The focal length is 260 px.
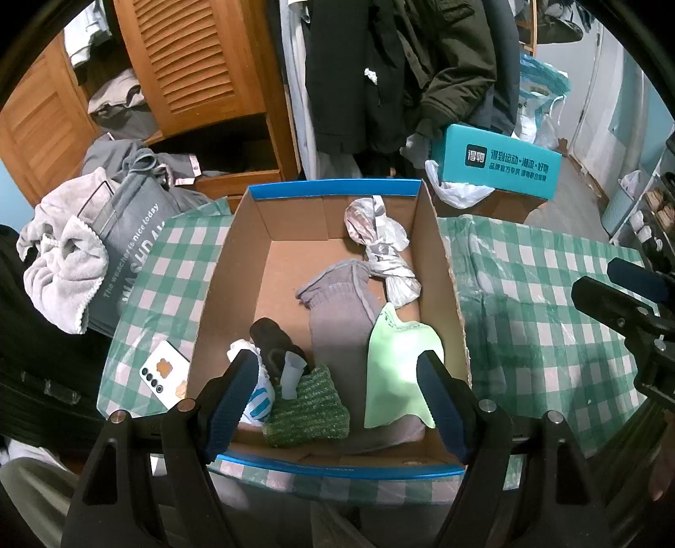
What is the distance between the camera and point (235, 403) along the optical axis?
0.267 ft

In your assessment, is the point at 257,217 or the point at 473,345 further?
the point at 257,217

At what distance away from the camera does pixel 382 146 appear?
55.1cm

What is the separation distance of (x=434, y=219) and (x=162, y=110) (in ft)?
2.752

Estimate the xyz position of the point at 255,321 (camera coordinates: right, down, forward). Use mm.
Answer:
(-102, 47, 315)

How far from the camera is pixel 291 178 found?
2.620 feet

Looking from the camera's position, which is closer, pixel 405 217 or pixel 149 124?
pixel 405 217

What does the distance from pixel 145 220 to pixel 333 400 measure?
1.665 ft

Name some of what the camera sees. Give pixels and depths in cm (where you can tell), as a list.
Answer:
- white phone (165,374): 29.4 cm
- green checked tablecloth (548,320): 29.2 cm
- pale towel (63,269)
- knotted silver-grey plastic bag (379,249): 31.3 cm
- teal carton (498,162): 45.9 cm
- grey garment (341,312): 26.7 cm

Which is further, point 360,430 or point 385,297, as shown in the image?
point 385,297

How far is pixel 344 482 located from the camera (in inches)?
8.48

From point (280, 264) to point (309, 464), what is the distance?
27.7cm

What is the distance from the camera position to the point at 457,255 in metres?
0.347

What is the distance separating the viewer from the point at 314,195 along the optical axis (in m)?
0.315

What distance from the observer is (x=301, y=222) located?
1.183ft

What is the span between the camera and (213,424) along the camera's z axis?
0.064 metres

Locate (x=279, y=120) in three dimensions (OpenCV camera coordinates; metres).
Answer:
(-0.164, -0.478, 0.634)

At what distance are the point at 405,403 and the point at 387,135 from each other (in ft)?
1.821
